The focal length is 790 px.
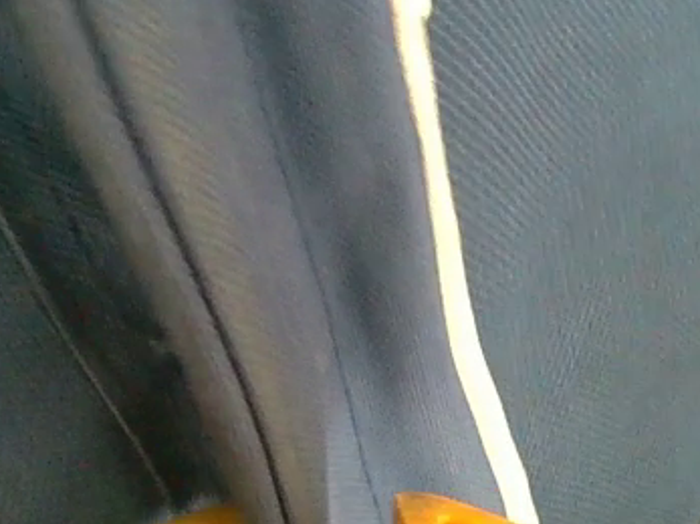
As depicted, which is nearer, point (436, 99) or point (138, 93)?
point (138, 93)

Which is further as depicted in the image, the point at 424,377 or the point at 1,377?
the point at 424,377

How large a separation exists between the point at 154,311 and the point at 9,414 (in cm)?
2.2

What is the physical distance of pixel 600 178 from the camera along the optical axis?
5.86 inches

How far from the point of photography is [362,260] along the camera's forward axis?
10.5 centimetres

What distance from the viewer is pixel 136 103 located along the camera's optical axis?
69mm

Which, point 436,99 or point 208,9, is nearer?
point 208,9

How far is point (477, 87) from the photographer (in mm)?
121

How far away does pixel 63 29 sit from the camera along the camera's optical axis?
0.066 m

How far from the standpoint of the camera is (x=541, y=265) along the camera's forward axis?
0.477 ft

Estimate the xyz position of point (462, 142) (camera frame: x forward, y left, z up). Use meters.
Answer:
(0.122, -0.017, 0.019)

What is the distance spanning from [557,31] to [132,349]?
0.287ft

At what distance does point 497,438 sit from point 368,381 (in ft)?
0.150

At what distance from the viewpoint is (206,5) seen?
76 millimetres

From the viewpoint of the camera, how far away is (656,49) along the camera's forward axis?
5.81 inches

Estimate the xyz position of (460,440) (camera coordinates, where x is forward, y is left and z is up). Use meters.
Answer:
(0.132, -0.018, -0.030)

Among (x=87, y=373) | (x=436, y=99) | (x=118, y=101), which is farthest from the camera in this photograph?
(x=436, y=99)

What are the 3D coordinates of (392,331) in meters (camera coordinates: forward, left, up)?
(0.112, -0.006, -0.010)

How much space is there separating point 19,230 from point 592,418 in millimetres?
127

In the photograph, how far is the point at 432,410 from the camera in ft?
0.404

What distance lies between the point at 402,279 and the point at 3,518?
0.192 feet

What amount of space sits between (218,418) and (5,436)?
2.6cm

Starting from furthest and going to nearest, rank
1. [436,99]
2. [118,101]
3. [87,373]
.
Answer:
[436,99] > [87,373] > [118,101]
